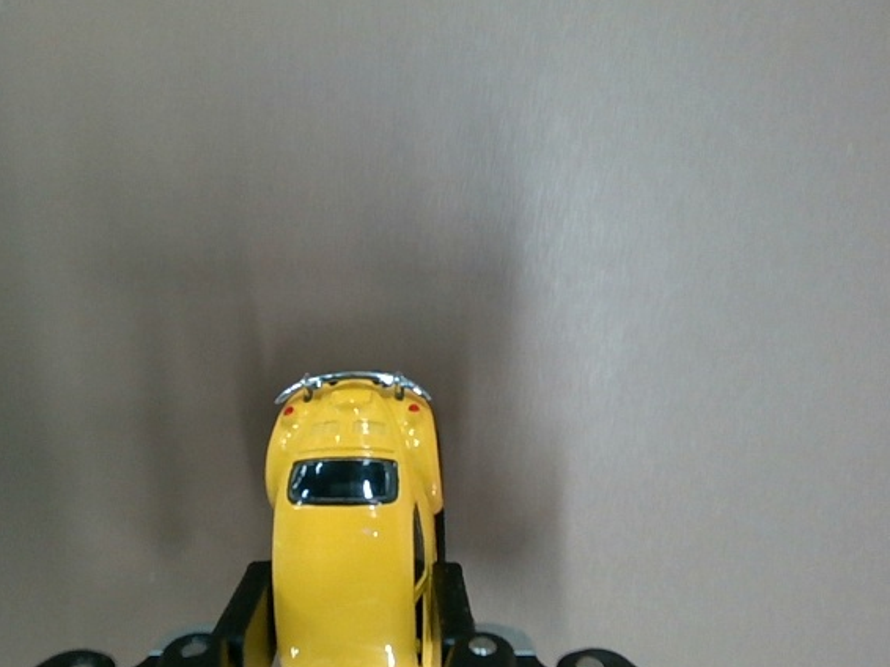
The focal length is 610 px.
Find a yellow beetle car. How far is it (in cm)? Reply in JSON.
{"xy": [353, 485], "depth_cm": 14.1}
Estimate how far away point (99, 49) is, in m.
0.161
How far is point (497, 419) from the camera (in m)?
0.166
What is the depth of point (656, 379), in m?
0.161
